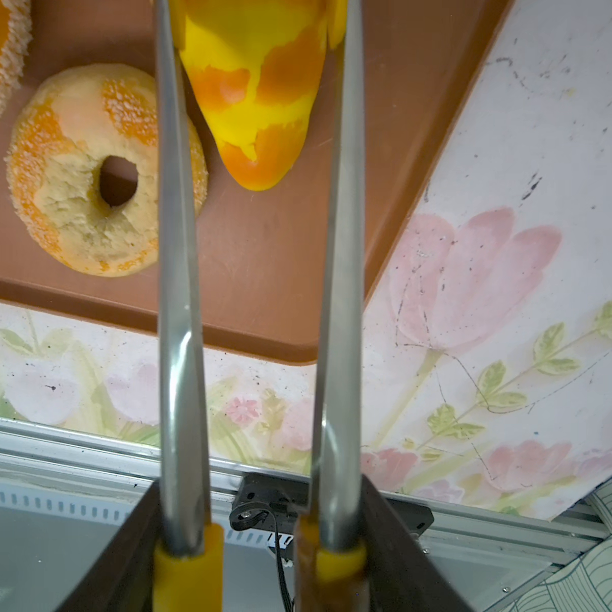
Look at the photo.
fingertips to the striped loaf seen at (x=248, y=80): 133 mm.
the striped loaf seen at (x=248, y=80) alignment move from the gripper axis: 4 mm to the left, then 99 mm up.
